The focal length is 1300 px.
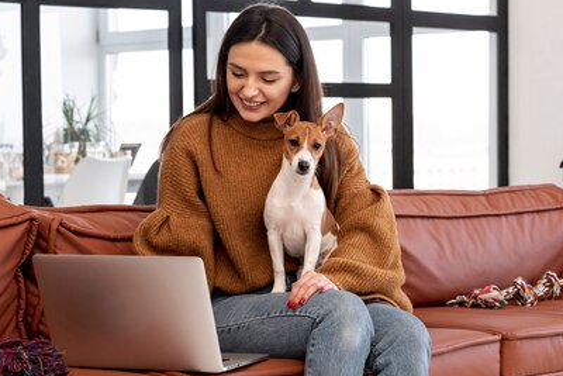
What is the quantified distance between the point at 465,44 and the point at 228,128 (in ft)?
15.5

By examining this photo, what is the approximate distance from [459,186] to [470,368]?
460 centimetres

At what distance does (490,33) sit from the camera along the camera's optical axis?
24.9 feet

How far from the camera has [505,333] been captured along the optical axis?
9.95 feet

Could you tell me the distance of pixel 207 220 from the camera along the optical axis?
2863mm

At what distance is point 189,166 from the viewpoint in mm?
2880

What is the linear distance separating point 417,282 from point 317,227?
789mm

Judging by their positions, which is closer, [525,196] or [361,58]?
[525,196]

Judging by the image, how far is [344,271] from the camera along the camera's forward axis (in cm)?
279

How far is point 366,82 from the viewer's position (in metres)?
7.05

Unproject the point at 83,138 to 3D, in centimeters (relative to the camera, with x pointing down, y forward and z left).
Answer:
(-22, 590, 90)

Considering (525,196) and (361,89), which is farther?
(361,89)

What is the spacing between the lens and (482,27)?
7.52 metres

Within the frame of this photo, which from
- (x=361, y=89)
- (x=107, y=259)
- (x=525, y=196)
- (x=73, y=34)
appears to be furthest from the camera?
(x=361, y=89)

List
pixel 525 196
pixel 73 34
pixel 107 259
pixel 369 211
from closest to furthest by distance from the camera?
1. pixel 107 259
2. pixel 369 211
3. pixel 525 196
4. pixel 73 34

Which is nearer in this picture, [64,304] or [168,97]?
[64,304]

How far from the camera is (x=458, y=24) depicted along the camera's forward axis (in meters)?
7.39

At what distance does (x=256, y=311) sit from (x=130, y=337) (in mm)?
294

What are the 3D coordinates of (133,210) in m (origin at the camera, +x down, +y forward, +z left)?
(0.05, 3.13, 0.36)

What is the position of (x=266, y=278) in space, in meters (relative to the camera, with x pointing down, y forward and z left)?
(0.20, 2.89, 0.03)

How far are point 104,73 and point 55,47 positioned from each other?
0.30 meters

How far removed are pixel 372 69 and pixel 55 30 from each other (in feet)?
6.48

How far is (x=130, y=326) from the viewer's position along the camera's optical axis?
250 centimetres
